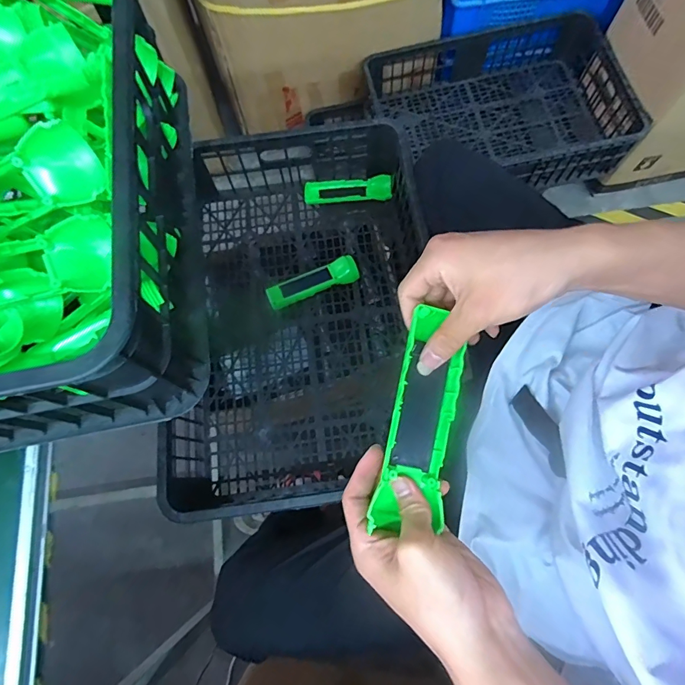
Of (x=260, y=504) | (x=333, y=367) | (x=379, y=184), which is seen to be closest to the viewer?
(x=260, y=504)

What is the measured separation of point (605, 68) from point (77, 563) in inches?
72.04

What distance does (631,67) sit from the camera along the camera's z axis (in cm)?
100.3

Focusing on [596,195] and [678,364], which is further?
[596,195]

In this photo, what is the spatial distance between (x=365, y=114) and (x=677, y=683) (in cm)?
131.4

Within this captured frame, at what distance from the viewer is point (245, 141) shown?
0.712 meters

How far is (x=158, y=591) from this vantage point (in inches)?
41.19

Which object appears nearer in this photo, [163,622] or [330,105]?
[163,622]

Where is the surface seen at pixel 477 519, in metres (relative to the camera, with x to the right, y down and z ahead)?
(0.139, 0.182, 0.425)

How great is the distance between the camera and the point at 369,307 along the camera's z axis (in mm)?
744

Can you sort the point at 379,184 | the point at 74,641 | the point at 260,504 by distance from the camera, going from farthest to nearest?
the point at 74,641 > the point at 379,184 > the point at 260,504

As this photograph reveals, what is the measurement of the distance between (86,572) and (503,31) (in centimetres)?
178.2

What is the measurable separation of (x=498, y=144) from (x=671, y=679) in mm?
1236

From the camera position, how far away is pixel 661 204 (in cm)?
125.2

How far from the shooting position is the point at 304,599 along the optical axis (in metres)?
0.536

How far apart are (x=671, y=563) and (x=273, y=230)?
0.739 meters

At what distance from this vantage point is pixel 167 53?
96.0 centimetres

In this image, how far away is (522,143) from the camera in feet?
3.772

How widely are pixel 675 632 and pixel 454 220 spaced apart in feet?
1.664

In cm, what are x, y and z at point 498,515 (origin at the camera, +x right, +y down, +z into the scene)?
(15.3, 17.0, 40.8)

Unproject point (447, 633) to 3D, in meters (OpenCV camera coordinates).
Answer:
(0.059, 0.164, 0.234)

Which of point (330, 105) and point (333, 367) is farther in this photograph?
point (330, 105)

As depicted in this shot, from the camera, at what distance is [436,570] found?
0.243 meters
